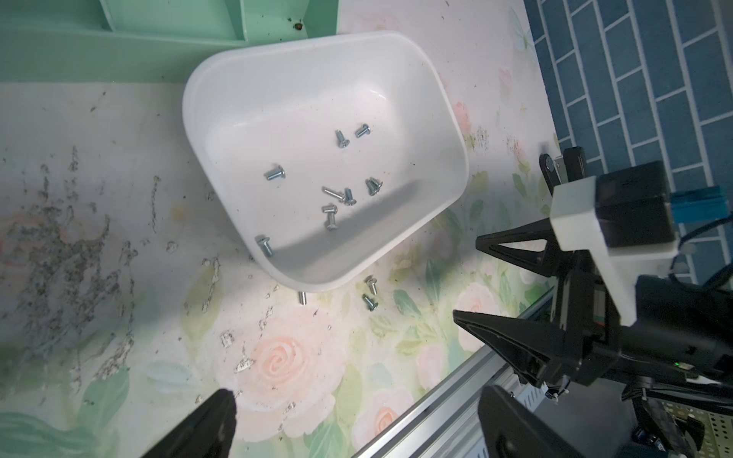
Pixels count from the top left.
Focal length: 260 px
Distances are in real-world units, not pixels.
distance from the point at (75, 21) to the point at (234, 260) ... 0.174 m
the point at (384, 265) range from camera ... 0.290 m
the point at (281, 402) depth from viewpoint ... 0.221 m
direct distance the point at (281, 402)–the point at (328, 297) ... 0.091 m
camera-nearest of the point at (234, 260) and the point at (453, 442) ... The point at (234, 260)
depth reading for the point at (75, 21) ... 0.165 m
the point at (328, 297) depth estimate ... 0.252 m
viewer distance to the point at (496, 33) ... 0.472 m
